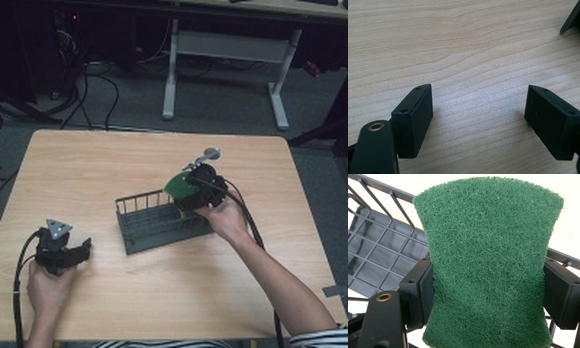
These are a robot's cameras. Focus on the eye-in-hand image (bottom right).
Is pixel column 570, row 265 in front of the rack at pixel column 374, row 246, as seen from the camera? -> Yep
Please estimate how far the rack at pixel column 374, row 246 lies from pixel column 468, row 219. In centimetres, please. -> 13.4 cm
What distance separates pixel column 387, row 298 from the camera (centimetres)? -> 6.6 cm
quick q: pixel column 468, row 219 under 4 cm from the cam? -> Nope
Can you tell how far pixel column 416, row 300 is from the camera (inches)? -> 2.7 in
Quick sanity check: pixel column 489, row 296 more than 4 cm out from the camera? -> Yep
